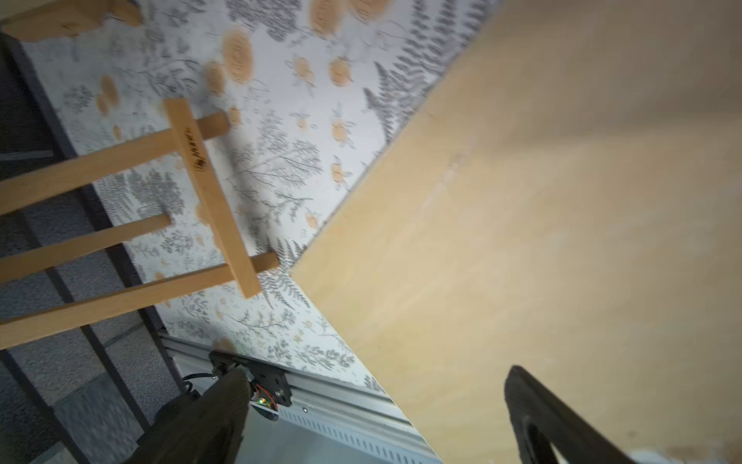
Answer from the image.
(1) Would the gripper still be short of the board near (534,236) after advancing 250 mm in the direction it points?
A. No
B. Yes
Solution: A
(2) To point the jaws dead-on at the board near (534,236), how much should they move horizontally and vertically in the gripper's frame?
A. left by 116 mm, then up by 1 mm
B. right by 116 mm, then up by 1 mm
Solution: B
